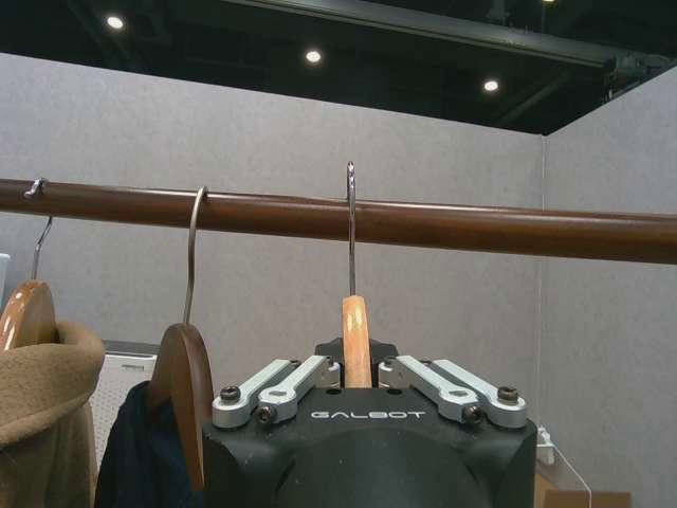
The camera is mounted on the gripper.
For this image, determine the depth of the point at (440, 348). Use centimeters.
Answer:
100.0 centimeters
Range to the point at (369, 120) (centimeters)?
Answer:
95.3 centimeters
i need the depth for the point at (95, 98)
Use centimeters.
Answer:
84.3 centimeters
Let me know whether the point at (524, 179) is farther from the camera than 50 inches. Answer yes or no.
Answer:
no
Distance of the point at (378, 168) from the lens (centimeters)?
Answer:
95.4 centimeters
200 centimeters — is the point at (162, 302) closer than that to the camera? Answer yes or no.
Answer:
yes
